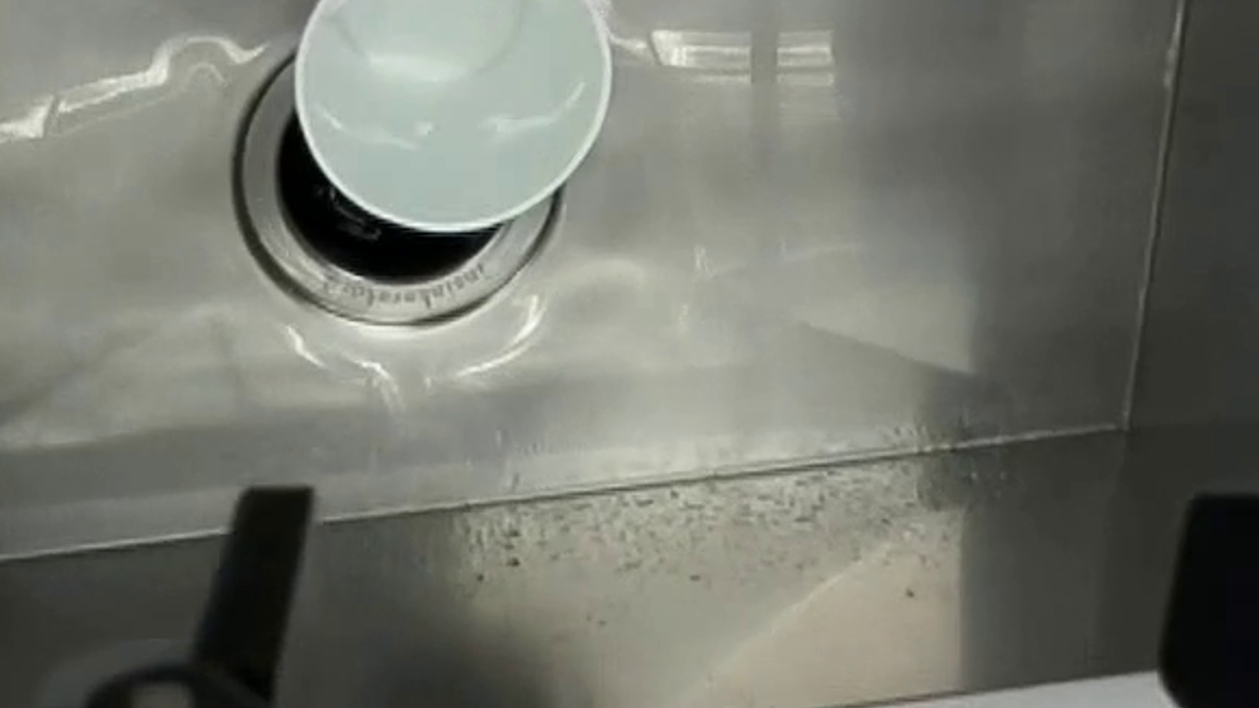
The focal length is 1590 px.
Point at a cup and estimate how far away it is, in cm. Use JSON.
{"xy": [452, 66], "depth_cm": 44.5}
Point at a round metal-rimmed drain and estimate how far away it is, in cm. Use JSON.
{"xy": [374, 272], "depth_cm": 58.6}
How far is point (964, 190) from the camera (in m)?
0.59
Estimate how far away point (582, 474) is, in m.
0.63
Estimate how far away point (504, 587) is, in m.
0.59
